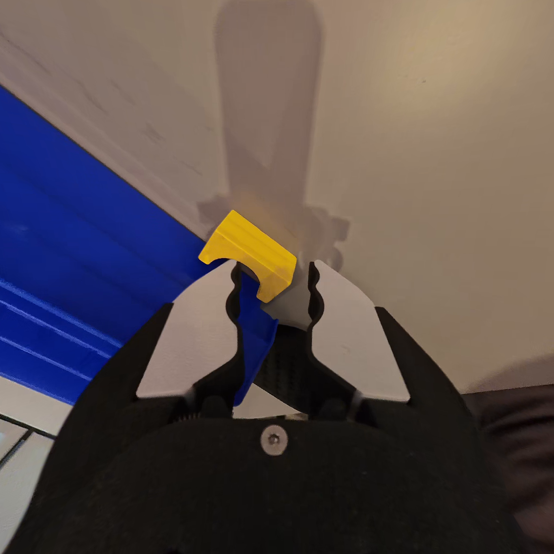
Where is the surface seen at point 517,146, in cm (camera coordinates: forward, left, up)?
(10.8, -11.2, 6.1)

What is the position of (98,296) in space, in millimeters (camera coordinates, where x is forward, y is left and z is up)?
(112, 86, -9)

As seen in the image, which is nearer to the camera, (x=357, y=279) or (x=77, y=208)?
(x=77, y=208)

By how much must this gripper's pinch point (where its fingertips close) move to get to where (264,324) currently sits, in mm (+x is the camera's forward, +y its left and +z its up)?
(36, 9, -45)

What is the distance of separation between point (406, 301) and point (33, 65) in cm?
28.3

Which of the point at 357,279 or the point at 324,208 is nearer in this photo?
the point at 324,208

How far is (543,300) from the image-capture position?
155mm

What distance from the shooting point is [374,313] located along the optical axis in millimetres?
90

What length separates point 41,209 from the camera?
117 millimetres

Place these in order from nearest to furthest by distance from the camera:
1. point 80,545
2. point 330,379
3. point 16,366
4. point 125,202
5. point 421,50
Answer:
point 80,545 < point 330,379 < point 421,50 < point 125,202 < point 16,366

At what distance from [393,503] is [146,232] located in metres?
0.170

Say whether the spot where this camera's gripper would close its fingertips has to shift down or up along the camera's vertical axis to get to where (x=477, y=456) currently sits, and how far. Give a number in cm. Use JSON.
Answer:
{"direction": "down", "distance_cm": 4.7}

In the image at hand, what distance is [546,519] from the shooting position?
0.218 m

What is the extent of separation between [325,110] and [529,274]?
6.31 inches

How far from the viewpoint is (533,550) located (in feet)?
0.706

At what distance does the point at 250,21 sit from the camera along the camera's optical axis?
0.102 metres

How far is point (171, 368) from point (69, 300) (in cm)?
7.2

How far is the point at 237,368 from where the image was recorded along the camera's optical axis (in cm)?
7.2

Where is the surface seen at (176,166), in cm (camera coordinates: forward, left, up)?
(15.3, 6.6, 7.3)

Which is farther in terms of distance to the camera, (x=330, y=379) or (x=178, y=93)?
(x=178, y=93)

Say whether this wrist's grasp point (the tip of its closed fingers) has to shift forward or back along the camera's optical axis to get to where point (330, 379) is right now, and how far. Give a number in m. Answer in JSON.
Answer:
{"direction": "back", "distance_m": 0.077}

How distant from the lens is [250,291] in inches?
6.97

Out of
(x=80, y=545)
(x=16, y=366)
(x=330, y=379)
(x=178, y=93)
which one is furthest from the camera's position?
(x=16, y=366)

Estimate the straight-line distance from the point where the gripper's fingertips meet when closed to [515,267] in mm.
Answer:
150

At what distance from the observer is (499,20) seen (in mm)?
86

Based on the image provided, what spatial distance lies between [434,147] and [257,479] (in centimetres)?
15.0

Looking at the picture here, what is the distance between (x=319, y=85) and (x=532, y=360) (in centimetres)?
26.2
